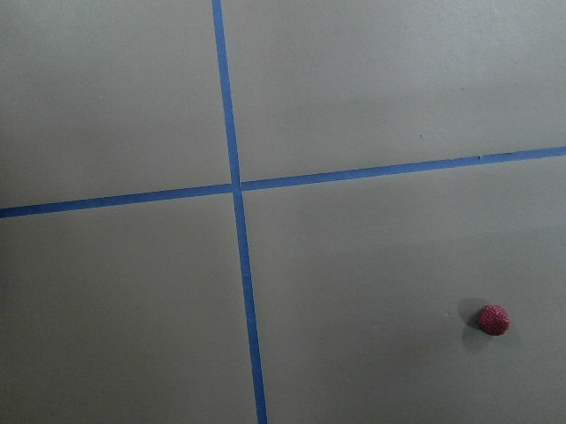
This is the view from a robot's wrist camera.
1. what depth is point [176, 82] at
Measure in millimeters.
444 mm.
2. what depth is point [229, 343] at
Measure in millimeters.
425 mm.
3. what depth is point [353, 286] at
Measure in millimeters.
433 mm.
4. what depth is point [286, 276] at
Measure in millimeters.
432 mm.
5. what depth is point [441, 141] at
Measure in millimeters.
447 mm.
6. what depth is point [34, 87] at
Measure in millimeters.
440 mm.
7. From the camera, how far is point [523, 249] (millimeters)?
440 mm.
